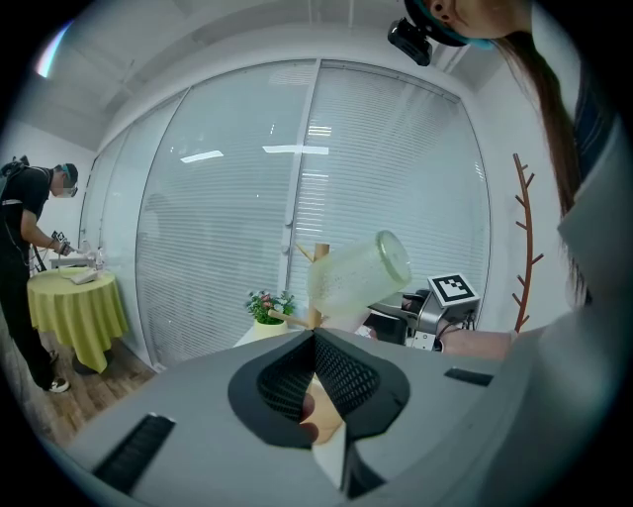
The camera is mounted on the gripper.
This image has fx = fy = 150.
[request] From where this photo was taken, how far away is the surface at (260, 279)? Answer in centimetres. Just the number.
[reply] 59.0
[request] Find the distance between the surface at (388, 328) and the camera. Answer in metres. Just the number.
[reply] 0.217
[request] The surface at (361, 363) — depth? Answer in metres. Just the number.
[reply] 0.058
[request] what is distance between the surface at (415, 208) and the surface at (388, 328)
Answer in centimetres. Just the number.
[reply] 58.1
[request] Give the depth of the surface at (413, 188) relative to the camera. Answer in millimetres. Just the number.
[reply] 576
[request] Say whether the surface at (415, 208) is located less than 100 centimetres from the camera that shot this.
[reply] yes
